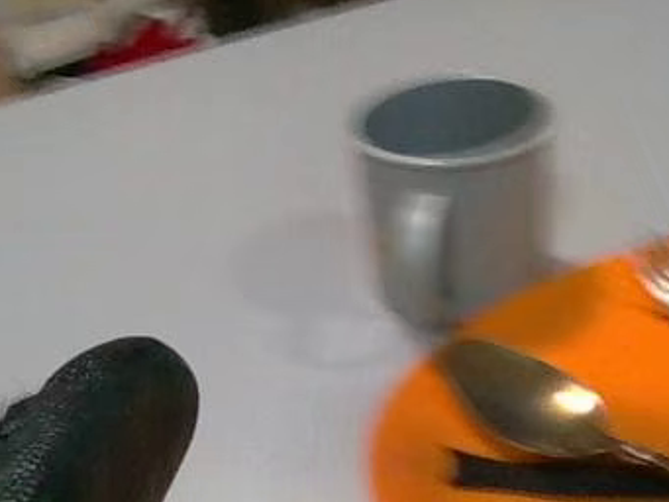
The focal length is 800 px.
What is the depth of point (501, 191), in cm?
29.0
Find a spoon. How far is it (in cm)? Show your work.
Position in the image: (528, 402)
Edges: (553, 455), (586, 388)
Apparent size = √((586 − 553)² + (455 − 388)²) = 75 px
Physical size ≈ 2.6 cm
Depth = focal length × physical size ÷ apparent size = 800 × 2.6 ÷ 75 = 27.7 cm
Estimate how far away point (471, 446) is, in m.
0.27
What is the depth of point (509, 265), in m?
0.31
